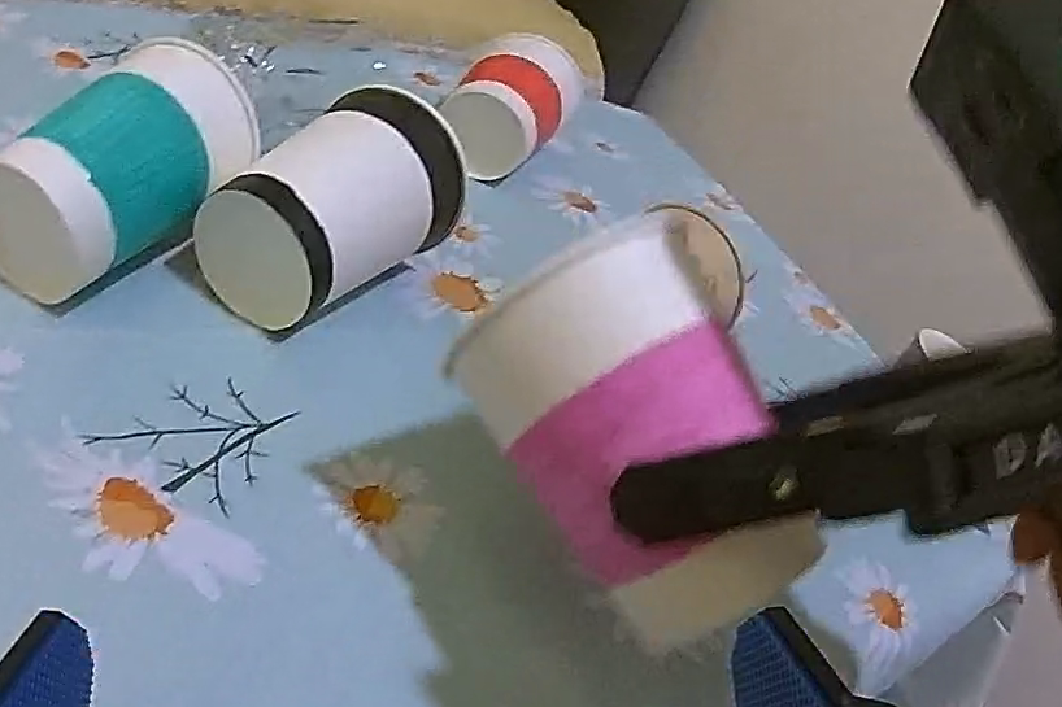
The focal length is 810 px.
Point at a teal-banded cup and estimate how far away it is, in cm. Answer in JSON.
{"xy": [116, 178], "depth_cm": 23.5}
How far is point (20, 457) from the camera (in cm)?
20.8
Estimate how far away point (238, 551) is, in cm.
21.6
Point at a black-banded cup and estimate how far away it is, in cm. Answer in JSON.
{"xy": [336, 217], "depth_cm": 26.3}
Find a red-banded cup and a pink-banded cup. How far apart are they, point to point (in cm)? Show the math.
Red-banded cup: pixel (518, 107), depth ≈ 41.2 cm
Pink-banded cup: pixel (622, 424), depth ≈ 17.4 cm
Difference across the image ≈ 16.3 cm
Depth difference = 41.2 - 17.4 = 23.8 cm
Total distance = √(difference across the image² + depth difference²) = √(16.3² + 23.8²) = 28.8 cm
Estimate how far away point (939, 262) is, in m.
0.713
